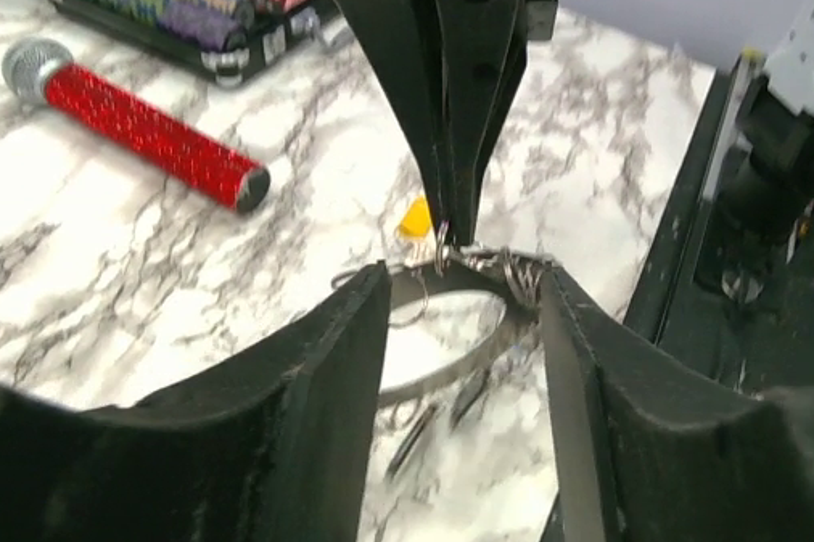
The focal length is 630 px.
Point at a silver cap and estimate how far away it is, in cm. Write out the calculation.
Position in the image: (31, 61)
Edges: (16, 93), (49, 40)
Size in pixels = √((49 − 16)² + (93 − 40)²) = 62 px
Actual size ≈ 4.8 cm
Distance from the camera = focal length × actual size / size in pixels = 630 × 4.8 / 62 = 48.8 cm
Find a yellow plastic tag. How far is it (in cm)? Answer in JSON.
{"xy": [414, 225], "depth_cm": 48.6}
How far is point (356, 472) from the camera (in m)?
0.104
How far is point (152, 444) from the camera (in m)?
0.044
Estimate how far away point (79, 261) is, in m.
0.413
